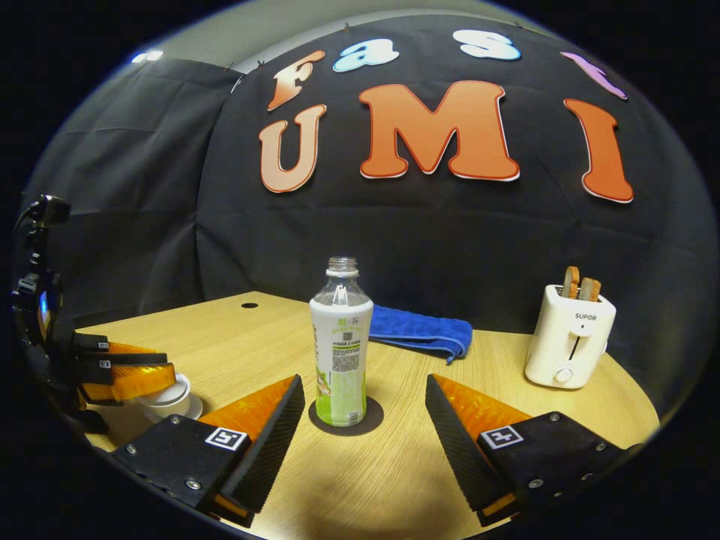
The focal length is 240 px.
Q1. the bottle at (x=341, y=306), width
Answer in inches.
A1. approx. 1.9 in

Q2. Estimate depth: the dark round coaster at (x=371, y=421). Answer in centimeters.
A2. approx. 24.4 cm

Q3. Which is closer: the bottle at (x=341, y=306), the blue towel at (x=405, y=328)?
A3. the bottle

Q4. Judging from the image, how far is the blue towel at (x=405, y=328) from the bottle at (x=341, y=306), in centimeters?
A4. approx. 31.6 cm

